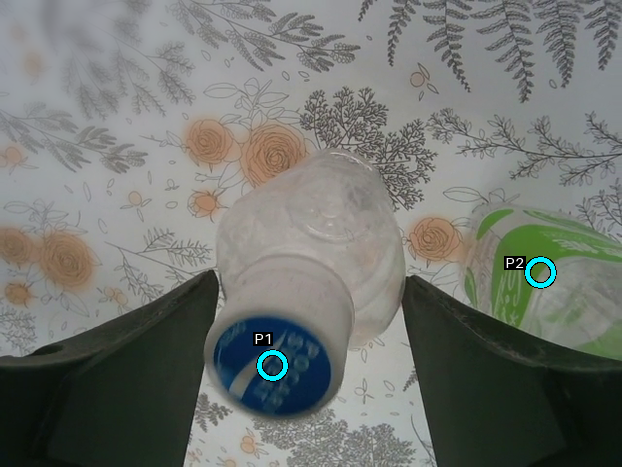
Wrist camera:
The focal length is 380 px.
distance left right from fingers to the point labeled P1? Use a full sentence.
Relative to the jaws, the side-to-side position of the point labeled P1 is 6 millimetres left.
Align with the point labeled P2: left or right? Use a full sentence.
The lateral correction needed for the point labeled P2 is to the right.
